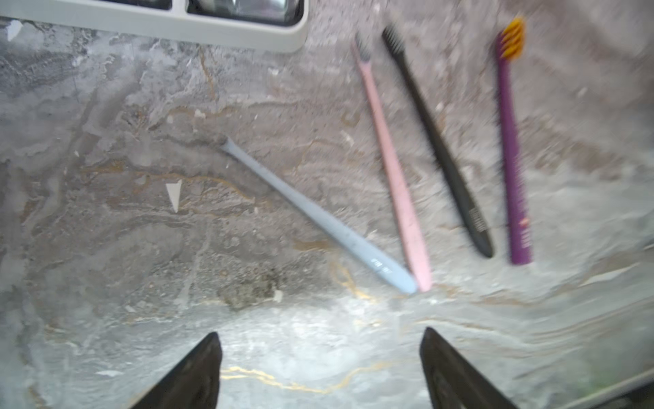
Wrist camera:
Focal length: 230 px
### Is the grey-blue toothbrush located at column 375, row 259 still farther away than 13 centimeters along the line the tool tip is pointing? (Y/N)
N.

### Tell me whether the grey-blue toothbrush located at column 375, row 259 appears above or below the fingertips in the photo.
Above.

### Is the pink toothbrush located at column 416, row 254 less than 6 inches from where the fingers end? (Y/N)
Y.

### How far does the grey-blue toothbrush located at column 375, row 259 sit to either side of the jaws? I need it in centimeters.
Right 4.0 centimeters.

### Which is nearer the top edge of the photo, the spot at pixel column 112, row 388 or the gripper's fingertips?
The gripper's fingertips.

